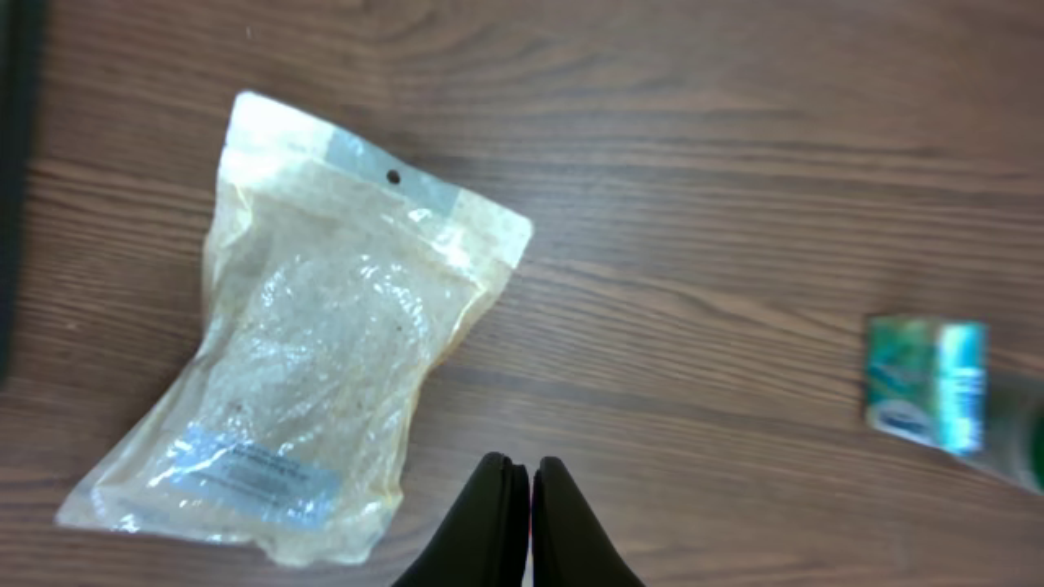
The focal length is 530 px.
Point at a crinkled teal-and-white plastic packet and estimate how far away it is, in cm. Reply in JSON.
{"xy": [361, 255], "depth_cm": 26.6}
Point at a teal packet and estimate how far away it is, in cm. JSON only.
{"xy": [925, 349], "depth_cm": 30.9}
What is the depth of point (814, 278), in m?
0.336
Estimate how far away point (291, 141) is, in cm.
25.3
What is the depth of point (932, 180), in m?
0.343
